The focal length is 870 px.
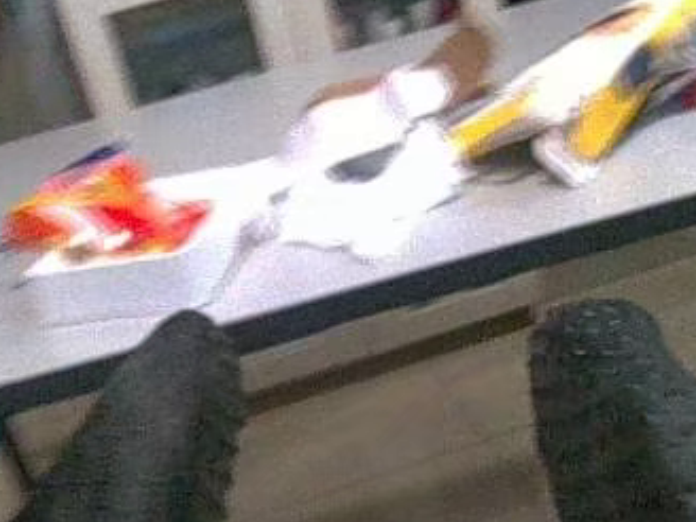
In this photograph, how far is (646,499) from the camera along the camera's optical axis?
70 mm

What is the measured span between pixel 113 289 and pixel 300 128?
7.56 inches

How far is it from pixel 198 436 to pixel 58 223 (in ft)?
1.533

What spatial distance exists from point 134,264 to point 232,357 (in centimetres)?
39.7

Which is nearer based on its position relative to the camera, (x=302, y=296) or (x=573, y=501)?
(x=573, y=501)

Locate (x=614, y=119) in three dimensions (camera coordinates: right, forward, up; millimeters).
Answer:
(161, 535, 86)

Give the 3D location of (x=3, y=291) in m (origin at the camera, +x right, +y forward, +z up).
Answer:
(-0.240, 0.592, -0.021)

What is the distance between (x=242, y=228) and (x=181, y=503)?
1.531ft

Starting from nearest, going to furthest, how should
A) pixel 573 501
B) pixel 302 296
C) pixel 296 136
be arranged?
1. pixel 573 501
2. pixel 302 296
3. pixel 296 136

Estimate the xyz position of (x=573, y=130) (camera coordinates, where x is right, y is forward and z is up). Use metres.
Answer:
(0.131, 0.514, 0.076)

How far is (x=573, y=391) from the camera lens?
89mm

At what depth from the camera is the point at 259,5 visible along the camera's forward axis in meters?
1.436

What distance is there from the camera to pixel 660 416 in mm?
74

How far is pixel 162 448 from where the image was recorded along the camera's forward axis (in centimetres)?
7.1

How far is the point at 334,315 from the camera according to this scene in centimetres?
45.8

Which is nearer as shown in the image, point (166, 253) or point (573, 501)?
point (573, 501)

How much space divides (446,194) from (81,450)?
475 mm

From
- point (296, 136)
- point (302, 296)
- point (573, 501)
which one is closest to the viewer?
point (573, 501)

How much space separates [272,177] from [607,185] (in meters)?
0.224

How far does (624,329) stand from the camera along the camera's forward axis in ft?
0.296

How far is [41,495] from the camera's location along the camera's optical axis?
0.068 m

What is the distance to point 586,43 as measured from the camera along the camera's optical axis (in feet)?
1.815
